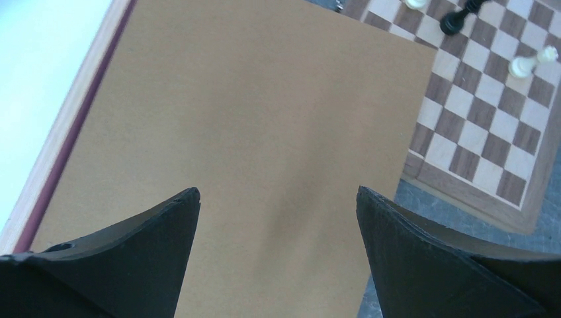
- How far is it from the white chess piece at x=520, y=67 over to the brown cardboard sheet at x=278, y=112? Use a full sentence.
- Taking depth into account, the white chess piece at x=520, y=67 and the brown cardboard sheet at x=278, y=112 are 0.276 m apart.
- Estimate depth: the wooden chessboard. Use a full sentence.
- The wooden chessboard lies at roughly 0.306 m from the camera.
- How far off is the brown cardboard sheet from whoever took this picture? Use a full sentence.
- From the lens, the brown cardboard sheet is about 0.282 m away.
